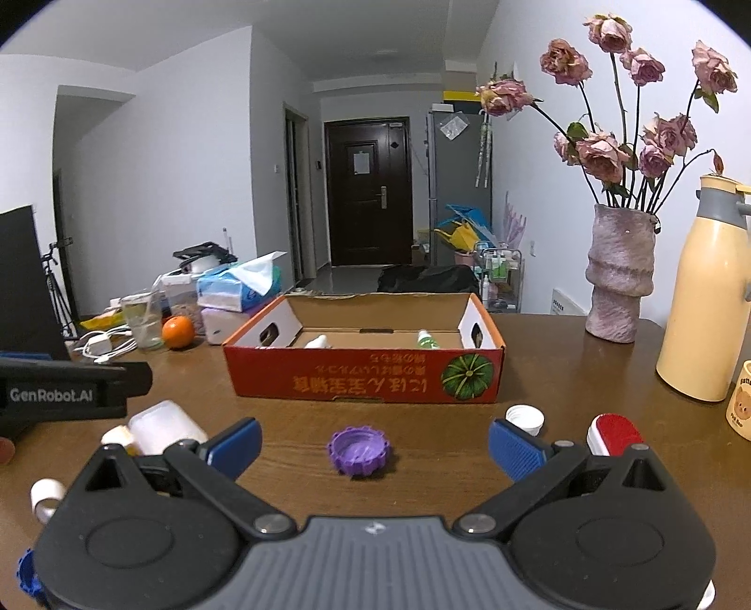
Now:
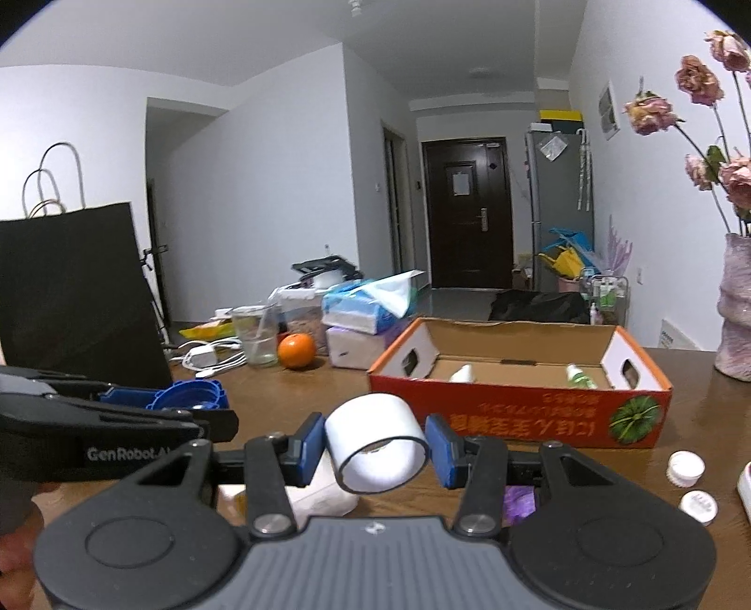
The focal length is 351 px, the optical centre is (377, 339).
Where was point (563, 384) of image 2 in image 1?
[415, 348]
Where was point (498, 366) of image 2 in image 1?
[356, 334]
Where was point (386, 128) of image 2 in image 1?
[289, 110]
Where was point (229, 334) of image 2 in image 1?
[122, 322]
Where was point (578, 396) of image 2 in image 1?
[403, 355]
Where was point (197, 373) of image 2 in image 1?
[95, 360]
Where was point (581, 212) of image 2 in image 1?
[479, 189]
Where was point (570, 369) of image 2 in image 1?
[421, 334]
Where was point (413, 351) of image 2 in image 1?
[273, 324]
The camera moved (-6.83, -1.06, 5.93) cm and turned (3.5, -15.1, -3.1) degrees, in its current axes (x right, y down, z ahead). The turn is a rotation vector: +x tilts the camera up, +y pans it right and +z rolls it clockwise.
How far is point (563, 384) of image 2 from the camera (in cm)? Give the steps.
Same point in image 1: (415, 348)
Lens distortion: too large to triangulate
Depth by eye ≈ 44.5 cm
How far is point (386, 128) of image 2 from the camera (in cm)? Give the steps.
Same point in image 1: (289, 110)
Lens distortion: too large to triangulate
Depth by eye ≈ 328.9 cm
